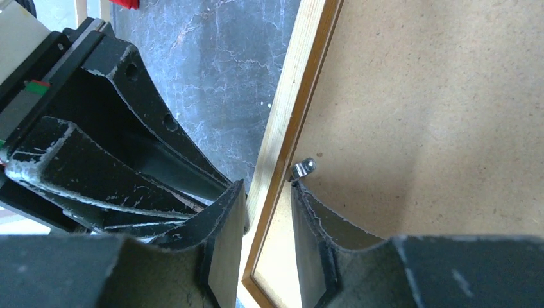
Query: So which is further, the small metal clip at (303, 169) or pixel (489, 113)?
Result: The small metal clip at (303, 169) is more distant.
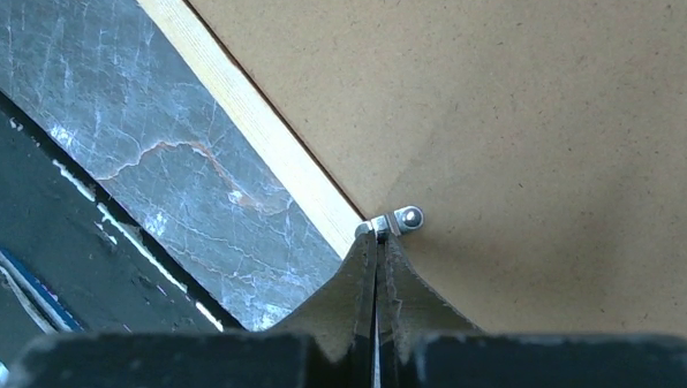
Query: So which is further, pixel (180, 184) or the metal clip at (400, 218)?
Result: Pixel (180, 184) is more distant.
